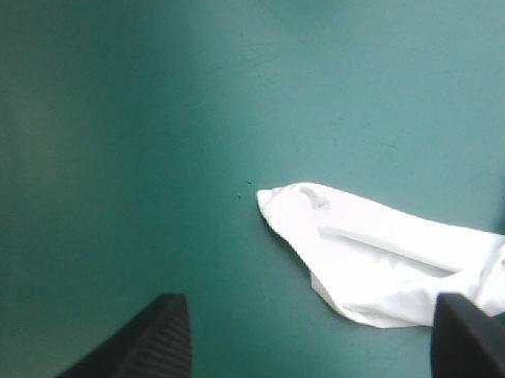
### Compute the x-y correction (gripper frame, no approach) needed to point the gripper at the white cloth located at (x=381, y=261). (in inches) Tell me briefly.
Go 2.0 inches right and 4.1 inches down.

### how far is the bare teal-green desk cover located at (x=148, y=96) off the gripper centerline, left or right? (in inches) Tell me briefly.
About 4.9 inches left.

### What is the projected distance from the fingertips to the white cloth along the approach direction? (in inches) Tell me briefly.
About 8.8 inches along the axis.

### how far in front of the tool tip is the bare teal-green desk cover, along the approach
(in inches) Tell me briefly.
Around 12.1 inches to go.

